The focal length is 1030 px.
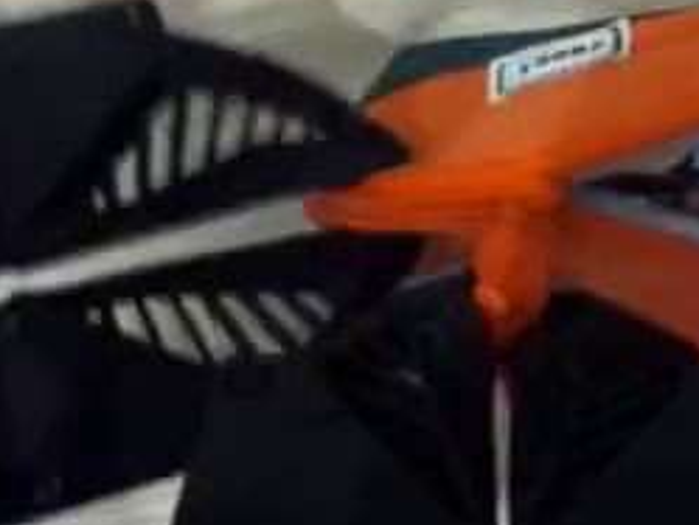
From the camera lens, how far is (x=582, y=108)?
0.209 meters

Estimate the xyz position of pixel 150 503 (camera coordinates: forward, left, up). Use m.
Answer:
(0.345, 0.063, -0.077)

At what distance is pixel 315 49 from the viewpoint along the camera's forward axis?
0.307m

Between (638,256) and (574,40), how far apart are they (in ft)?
0.180

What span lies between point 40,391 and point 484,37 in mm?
152

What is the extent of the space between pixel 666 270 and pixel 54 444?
0.398 ft

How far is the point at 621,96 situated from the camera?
0.673 feet

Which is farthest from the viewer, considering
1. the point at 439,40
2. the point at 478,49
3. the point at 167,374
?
the point at 439,40

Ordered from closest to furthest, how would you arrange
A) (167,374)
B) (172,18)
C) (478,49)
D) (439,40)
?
(167,374) → (478,49) → (439,40) → (172,18)

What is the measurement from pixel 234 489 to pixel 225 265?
0.238ft

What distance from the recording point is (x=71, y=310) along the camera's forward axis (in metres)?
0.196

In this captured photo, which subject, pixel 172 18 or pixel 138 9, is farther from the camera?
pixel 172 18

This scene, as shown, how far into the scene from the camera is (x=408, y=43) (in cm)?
29.8

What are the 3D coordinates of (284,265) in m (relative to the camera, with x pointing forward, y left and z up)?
(0.220, 0.013, 0.000)

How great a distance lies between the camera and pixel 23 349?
0.191 meters

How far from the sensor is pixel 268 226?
319mm

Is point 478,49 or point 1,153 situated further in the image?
point 478,49

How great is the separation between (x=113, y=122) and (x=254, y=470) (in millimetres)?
77

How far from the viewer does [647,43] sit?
0.216 metres

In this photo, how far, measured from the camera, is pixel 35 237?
196mm

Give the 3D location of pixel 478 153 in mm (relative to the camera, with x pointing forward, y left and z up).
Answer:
(211, -27, 23)

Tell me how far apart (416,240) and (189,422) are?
66mm

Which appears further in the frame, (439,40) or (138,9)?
(439,40)
